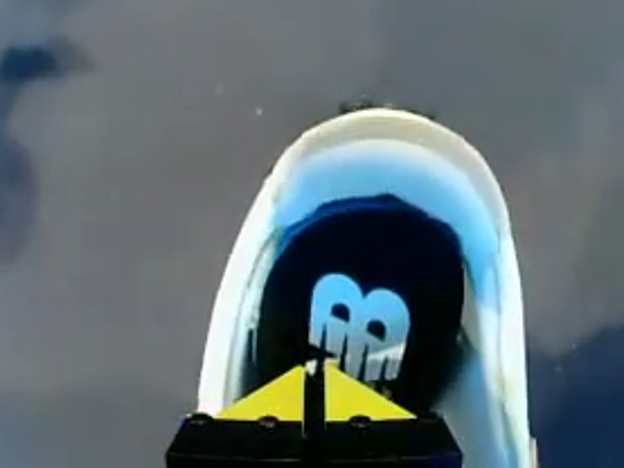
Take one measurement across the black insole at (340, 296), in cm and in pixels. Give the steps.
True size ≈ 5.2 cm
Edges: (263, 287), (460, 311)
Size in pixels = √((460 − 263)² + (311 − 287)²) = 198 px
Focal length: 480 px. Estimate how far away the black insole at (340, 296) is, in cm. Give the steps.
Depth = focal length × true size ÷ size in pixels = 480 × 5.2 ÷ 198 = 12.6 cm
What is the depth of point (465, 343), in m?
0.117
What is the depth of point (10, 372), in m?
0.206
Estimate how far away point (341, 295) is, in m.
0.121
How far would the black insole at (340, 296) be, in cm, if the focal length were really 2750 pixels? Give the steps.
Depth = focal length × true size ÷ size in pixels = 2750 × 5.2 ÷ 198 = 72.2 cm
